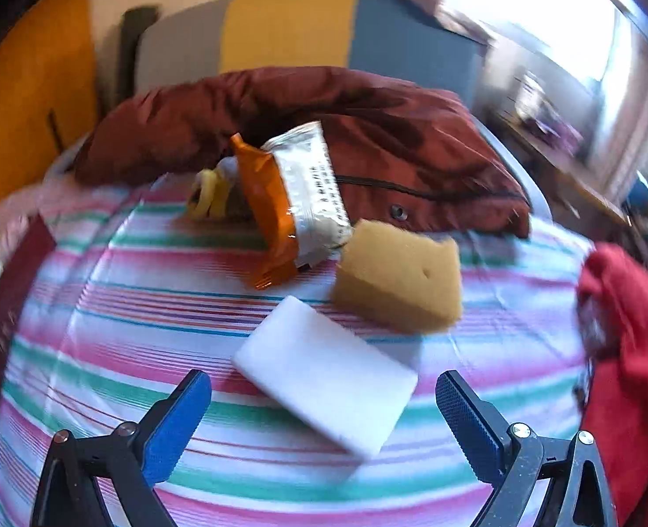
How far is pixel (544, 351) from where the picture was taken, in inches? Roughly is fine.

It's roughly 7 in from the lens.

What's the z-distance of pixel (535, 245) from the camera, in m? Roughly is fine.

I'd estimate 0.26 m.

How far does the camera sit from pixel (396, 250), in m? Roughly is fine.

Roughly 0.16 m.

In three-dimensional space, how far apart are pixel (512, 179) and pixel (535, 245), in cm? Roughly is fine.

Looks like 9 cm.

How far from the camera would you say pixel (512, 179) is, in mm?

Approximately 239 mm.

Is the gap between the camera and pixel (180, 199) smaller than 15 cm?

No.

